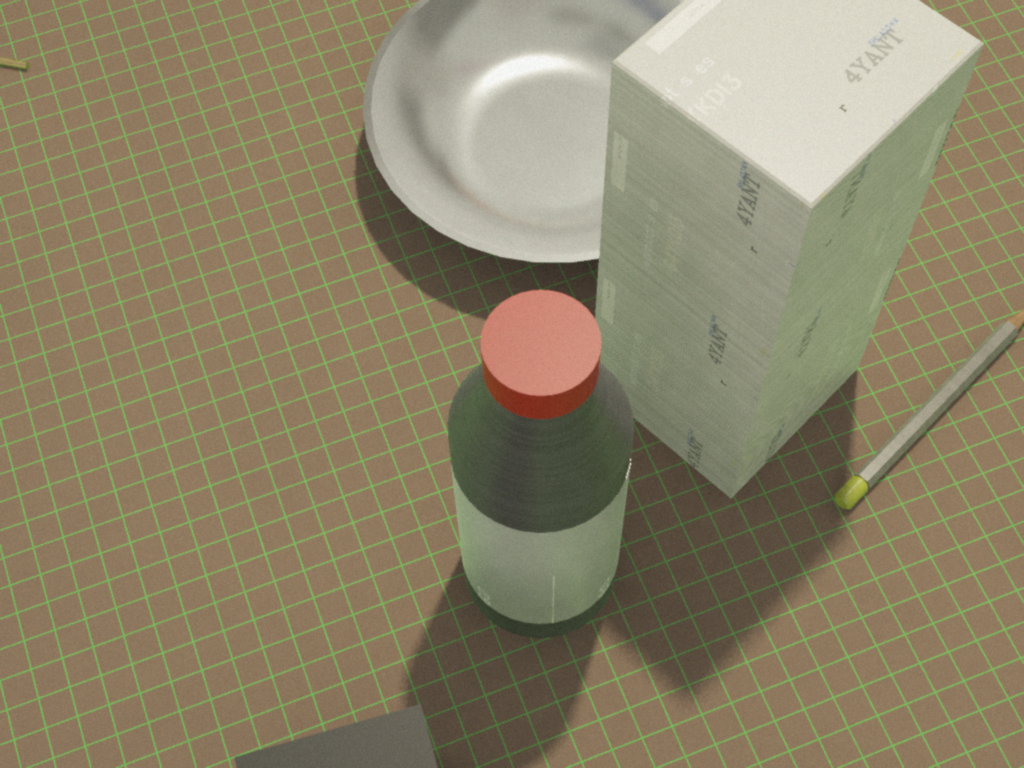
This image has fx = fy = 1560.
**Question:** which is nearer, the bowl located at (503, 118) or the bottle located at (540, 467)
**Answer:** bottle

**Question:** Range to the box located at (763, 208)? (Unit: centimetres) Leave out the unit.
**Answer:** 39

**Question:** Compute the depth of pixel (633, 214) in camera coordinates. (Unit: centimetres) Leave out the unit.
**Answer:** 45

